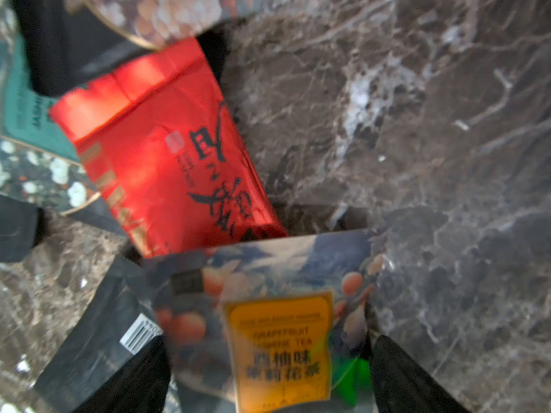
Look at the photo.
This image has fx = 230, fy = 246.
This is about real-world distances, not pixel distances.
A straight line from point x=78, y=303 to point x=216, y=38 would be 0.119 meters long.
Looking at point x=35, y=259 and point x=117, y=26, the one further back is point x=35, y=259.
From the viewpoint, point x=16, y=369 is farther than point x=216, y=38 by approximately 0.024 meters.
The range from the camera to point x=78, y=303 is 0.100 meters.
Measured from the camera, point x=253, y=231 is 0.078 meters away.
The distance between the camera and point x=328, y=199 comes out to 0.090 meters.
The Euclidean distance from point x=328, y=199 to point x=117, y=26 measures 0.088 meters.
